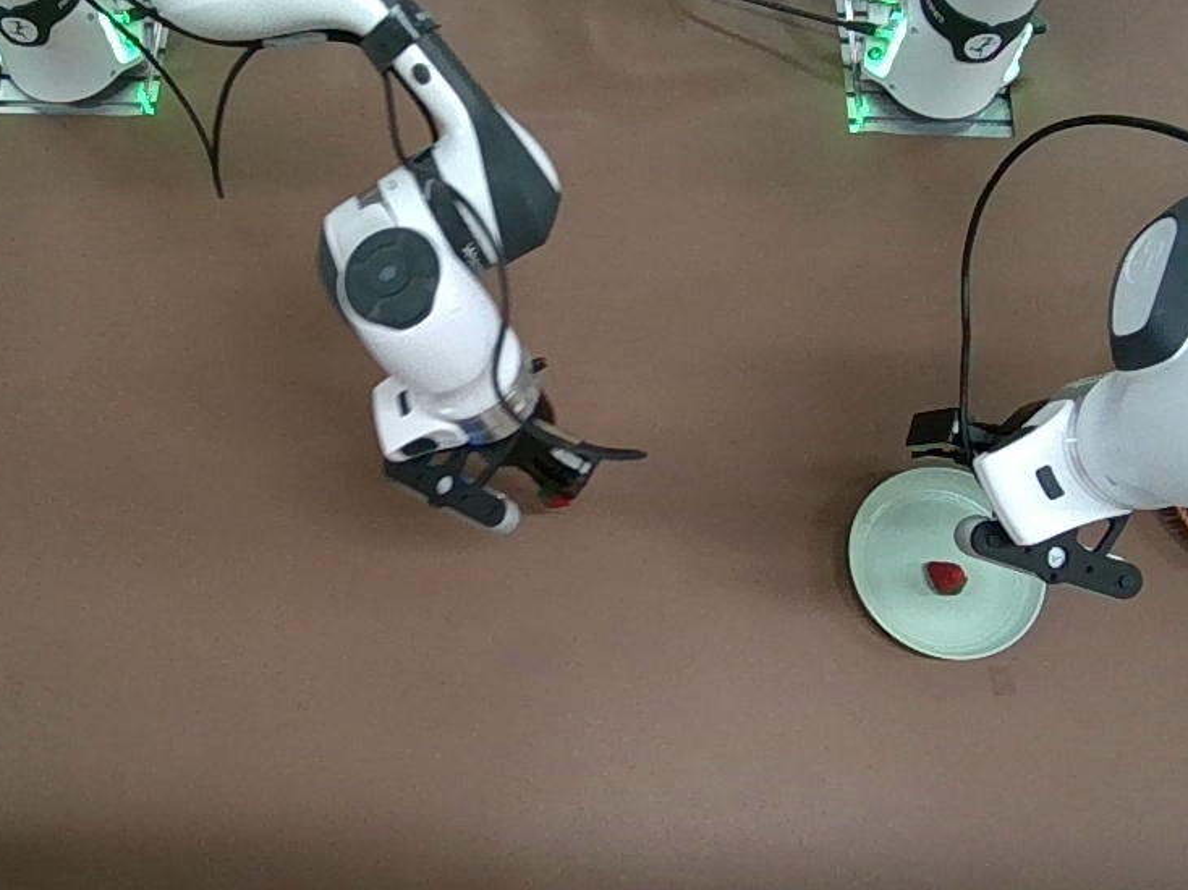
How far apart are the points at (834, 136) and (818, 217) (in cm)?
11.3
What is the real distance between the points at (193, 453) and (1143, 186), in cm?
112.0
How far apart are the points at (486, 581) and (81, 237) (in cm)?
61.1
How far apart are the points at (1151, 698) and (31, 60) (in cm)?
137.1
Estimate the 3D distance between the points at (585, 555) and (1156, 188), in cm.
80.5
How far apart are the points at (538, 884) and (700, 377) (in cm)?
54.5
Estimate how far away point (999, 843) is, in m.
0.992
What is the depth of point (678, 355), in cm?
115.3
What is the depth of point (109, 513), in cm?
109.7
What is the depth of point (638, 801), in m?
1.007
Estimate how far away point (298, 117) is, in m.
1.256
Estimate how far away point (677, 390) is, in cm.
113.9
